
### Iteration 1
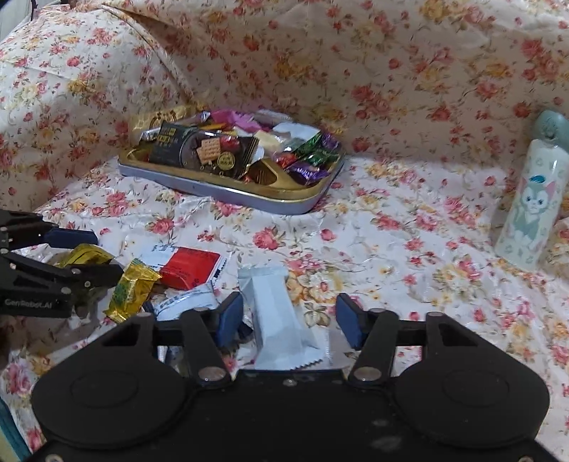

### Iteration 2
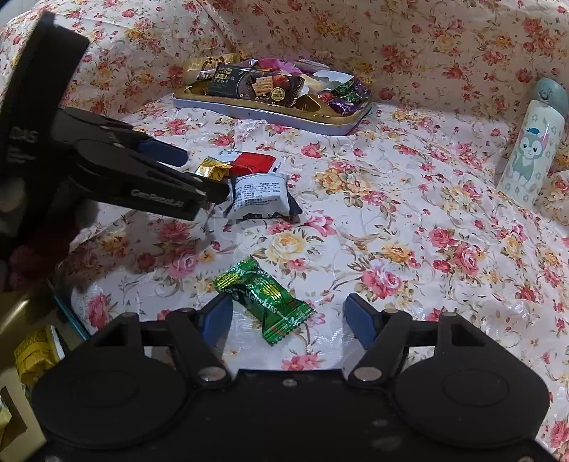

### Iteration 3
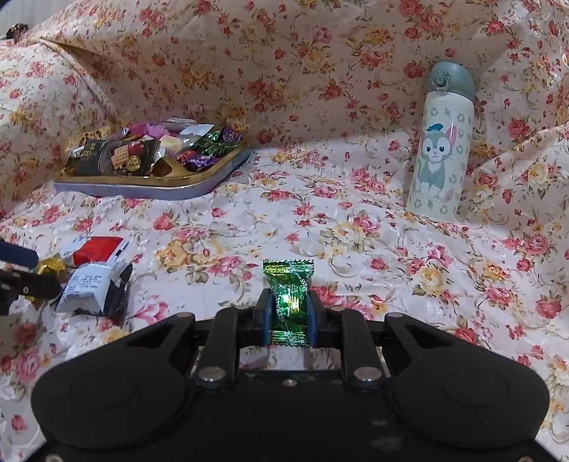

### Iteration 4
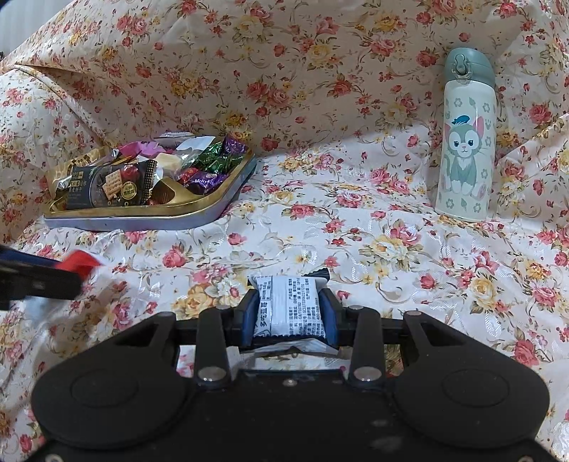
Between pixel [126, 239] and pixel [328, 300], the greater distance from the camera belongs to pixel [126, 239].
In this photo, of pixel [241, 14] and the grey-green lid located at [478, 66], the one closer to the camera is the grey-green lid located at [478, 66].
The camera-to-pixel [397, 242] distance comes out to 0.206 m.
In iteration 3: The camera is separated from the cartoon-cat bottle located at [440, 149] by 0.246 m.
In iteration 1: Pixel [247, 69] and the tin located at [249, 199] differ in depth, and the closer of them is the tin located at [249, 199].
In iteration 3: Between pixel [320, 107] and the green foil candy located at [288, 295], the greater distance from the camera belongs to pixel [320, 107].
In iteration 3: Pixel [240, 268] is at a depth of 0.194 m.
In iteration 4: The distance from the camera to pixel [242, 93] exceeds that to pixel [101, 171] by 0.075 m.
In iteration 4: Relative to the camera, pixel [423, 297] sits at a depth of 0.159 m.
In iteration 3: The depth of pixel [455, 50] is 0.216 m.
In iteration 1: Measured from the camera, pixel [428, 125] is 0.301 m away.
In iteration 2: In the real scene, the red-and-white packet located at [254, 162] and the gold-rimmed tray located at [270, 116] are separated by 0.093 m, point to point.
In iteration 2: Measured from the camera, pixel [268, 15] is 0.370 m away.
